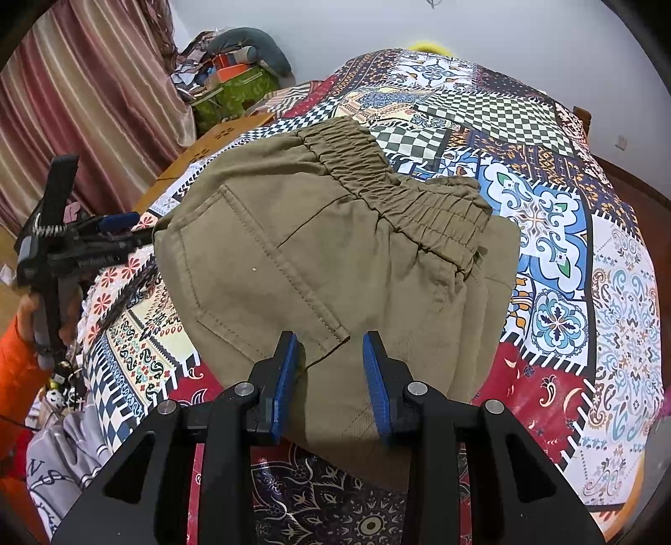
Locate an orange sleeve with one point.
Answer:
[16,369]

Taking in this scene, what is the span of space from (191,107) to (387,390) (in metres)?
1.971

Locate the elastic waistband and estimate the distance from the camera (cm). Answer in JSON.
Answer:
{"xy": [398, 197], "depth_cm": 16.9}

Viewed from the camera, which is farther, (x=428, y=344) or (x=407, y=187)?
(x=407, y=187)

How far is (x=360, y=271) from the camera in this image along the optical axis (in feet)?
0.471

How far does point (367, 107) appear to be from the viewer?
37.8 cm

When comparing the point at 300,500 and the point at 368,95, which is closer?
the point at 300,500

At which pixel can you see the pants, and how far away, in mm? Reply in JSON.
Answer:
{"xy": [327, 259], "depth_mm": 145}

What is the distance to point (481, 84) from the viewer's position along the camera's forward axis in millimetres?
375

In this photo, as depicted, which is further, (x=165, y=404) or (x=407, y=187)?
(x=407, y=187)

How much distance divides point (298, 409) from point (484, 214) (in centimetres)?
16.8

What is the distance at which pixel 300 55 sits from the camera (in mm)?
1193

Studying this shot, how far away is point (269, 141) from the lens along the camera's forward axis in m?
0.184

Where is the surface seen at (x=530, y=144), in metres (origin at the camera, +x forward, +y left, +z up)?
(0.258, -0.302, 0.198)

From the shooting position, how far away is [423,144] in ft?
0.814

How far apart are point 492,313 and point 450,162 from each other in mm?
176

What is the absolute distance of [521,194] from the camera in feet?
0.624

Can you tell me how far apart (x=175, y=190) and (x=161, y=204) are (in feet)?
0.130

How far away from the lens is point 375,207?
16.4 cm

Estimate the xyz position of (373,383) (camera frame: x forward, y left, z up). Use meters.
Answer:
(0.089, -0.017, -0.039)
